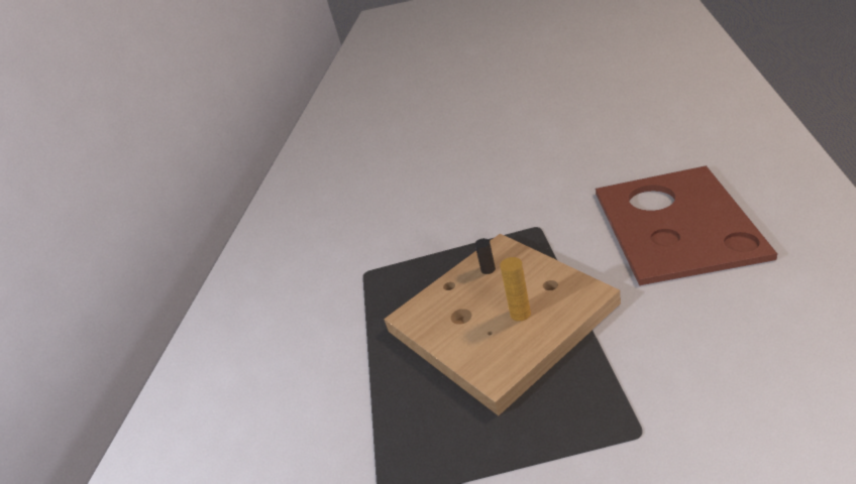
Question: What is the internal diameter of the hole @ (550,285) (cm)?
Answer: 1.6

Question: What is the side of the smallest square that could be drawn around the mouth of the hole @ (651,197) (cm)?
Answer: 5.5

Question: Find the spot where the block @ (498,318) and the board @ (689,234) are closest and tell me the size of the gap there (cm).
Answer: 3.5

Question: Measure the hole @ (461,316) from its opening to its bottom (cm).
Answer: 1.2

